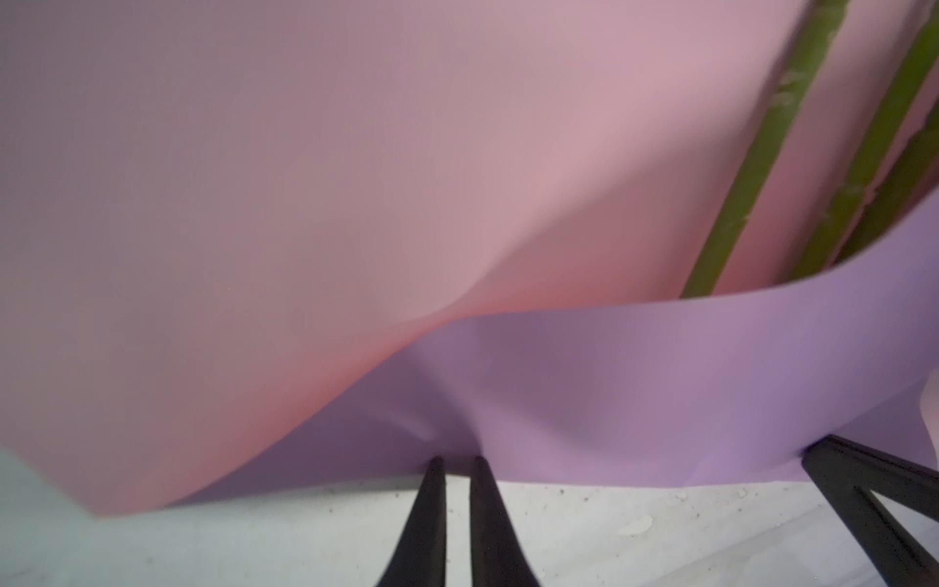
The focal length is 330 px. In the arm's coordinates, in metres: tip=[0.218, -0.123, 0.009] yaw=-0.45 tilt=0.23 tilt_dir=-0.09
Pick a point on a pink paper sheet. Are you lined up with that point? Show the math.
Pink paper sheet: at (291, 180)
Where the gripper would land: (458, 473)
Gap right in the image: about -0.030 m
Gap up in the image: about 0.078 m
Image right, in the arm's axes = (cos(yaw), sin(yaw)) = (cos(-0.45), sin(-0.45)) = (0.900, -0.435)
Image up, in the arm's axes = (-sin(yaw), cos(yaw)) = (0.435, 0.900)
Move = gap right * image right + gap up * image up = -0.030 * (0.900, -0.435) + 0.078 * (0.435, 0.900) = (0.007, 0.083) m
Goal = tip + move = (0.218, -0.123) + (0.007, 0.083) = (0.225, -0.040) m
Length of the move = sqrt(0.007^2 + 0.083^2) = 0.083 m
Lined up (within 0.02 m)? 0.083 >= 0.02, so no
